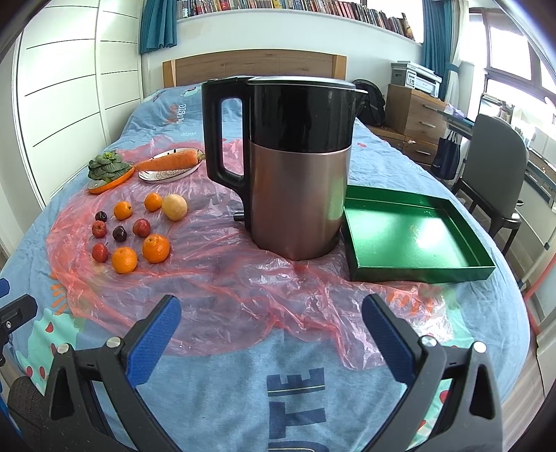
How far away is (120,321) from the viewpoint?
20.5 centimetres

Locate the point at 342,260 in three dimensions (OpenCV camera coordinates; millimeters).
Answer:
(103, 40, 297)

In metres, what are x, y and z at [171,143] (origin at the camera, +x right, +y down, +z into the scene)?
(-0.349, -0.312, 0.643)

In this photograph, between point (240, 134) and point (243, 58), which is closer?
point (240, 134)

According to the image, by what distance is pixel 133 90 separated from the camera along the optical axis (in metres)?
1.28

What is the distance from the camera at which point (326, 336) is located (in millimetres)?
206

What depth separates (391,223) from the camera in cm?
36.2

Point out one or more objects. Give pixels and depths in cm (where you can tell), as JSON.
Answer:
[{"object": "kettle", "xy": [295, 167], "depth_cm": 22.2}, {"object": "chair", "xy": [493, 173]}, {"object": "orange", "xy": [155, 248], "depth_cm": 28.6}, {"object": "empty green tray", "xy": [410, 239], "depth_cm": 32.6}]

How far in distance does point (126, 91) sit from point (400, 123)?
231.9 centimetres

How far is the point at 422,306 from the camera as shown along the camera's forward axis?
219 mm

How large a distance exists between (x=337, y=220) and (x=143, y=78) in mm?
2178

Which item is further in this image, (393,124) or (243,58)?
(393,124)

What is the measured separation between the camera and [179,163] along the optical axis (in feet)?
1.61

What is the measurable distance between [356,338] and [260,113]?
265 millimetres

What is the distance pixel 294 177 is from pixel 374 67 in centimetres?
199.1

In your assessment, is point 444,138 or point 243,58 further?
point 243,58

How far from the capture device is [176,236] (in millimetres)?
327

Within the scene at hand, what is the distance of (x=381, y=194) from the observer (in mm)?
404
